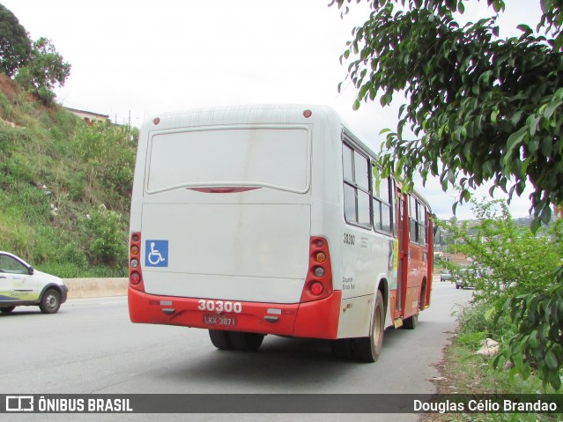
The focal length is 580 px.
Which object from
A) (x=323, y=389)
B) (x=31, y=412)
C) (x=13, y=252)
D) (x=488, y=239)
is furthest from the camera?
(x=13, y=252)

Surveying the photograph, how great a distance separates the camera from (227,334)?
866 centimetres

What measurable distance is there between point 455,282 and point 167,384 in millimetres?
5185

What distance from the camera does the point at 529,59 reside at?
11.2 ft

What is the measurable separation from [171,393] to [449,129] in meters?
4.15

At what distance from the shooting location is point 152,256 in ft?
22.9

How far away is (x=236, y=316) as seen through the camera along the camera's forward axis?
21.3 feet

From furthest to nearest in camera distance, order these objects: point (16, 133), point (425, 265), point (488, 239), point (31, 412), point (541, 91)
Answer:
point (16, 133), point (425, 265), point (488, 239), point (31, 412), point (541, 91)

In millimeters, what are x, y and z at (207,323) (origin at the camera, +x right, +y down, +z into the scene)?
(-848, 1292, 6628)

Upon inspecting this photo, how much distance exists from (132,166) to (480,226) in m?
26.2

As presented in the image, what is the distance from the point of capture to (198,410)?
5402 millimetres

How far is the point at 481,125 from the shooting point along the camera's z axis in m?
3.19

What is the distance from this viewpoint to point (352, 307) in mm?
7016

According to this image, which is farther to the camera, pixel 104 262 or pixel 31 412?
pixel 104 262

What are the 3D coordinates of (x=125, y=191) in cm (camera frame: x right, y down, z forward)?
(-851, -106, 3157)

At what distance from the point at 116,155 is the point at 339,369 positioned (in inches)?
1060

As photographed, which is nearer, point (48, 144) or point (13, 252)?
point (13, 252)

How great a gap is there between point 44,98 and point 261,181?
3402 cm

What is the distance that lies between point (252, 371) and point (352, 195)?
8.49 ft

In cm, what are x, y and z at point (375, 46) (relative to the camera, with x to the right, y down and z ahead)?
(67, -117, 409)

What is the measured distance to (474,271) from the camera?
8.85 meters

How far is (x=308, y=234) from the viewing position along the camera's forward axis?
635cm

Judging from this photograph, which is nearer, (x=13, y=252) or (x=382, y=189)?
(x=382, y=189)
